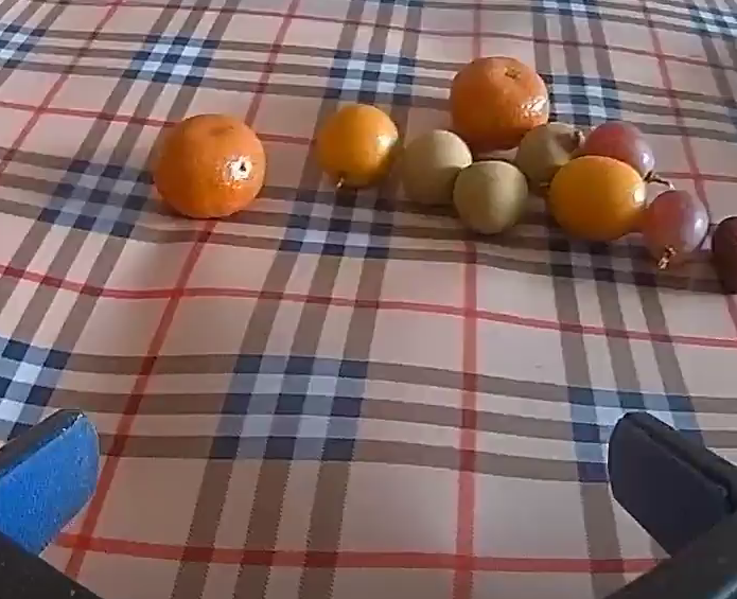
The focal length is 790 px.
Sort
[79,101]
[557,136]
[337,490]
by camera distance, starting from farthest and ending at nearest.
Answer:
[79,101] → [557,136] → [337,490]

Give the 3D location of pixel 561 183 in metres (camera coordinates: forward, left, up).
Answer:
(0.287, -0.072, 0.043)

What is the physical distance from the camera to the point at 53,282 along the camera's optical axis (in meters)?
0.270

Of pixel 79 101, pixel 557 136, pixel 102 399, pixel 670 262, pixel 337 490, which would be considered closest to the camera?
pixel 337 490

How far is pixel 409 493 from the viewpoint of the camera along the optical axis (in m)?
0.196

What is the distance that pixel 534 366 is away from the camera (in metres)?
0.240

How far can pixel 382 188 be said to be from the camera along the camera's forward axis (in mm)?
317

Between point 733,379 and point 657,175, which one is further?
point 657,175

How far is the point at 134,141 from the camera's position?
327mm

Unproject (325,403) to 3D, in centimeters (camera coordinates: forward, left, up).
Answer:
(22.2, 1.2, -2.9)

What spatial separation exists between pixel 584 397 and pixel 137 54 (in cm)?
27.1

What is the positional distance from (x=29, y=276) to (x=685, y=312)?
23.8 centimetres

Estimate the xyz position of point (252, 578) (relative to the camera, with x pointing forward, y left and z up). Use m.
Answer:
(0.183, 0.028, -0.068)

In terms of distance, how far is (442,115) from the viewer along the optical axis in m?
0.346

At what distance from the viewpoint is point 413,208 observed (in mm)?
309

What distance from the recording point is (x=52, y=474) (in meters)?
0.116

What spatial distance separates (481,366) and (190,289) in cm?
10.3

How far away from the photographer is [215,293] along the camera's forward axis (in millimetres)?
265

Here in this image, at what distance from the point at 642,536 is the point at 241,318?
14.0 cm

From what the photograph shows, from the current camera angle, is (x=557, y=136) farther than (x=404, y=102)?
No

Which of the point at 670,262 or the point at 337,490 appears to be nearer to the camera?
the point at 337,490

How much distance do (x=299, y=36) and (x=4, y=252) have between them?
0.616 feet

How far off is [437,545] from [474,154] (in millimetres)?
196
